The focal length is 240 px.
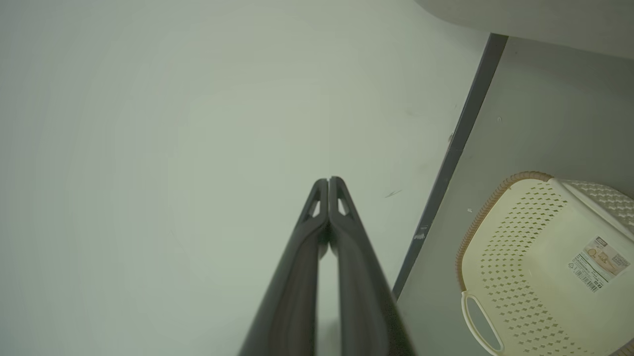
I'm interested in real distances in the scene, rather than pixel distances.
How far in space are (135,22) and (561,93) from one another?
72.8 cm

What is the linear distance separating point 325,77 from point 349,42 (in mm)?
81

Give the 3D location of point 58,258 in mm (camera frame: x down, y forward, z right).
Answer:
(210, 578, -648)

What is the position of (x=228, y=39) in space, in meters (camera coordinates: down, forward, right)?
(-0.247, 0.441, -0.161)

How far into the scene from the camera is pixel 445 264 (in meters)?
0.74

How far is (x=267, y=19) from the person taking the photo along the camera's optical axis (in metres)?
0.43

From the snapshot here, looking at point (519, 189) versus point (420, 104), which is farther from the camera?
point (420, 104)

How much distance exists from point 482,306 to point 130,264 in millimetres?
823

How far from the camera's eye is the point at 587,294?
0.36m

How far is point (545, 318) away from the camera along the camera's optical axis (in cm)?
40.1

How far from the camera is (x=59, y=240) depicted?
564mm

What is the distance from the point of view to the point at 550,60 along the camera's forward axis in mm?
410

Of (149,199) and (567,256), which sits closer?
(567,256)

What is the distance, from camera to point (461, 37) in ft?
1.64

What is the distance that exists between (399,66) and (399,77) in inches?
0.93

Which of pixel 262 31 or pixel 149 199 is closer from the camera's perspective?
pixel 262 31

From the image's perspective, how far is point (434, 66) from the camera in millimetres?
532

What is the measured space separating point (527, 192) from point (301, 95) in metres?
0.45

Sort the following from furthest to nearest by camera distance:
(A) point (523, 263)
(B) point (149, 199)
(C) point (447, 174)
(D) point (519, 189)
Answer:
(C) point (447, 174), (B) point (149, 199), (A) point (523, 263), (D) point (519, 189)

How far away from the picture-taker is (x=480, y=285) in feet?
1.49

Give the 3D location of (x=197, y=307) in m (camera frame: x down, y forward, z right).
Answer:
(0.421, 0.760, -0.378)

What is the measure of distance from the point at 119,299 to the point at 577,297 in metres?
1.06

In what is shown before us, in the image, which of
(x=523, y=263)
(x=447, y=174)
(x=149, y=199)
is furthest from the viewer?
(x=447, y=174)
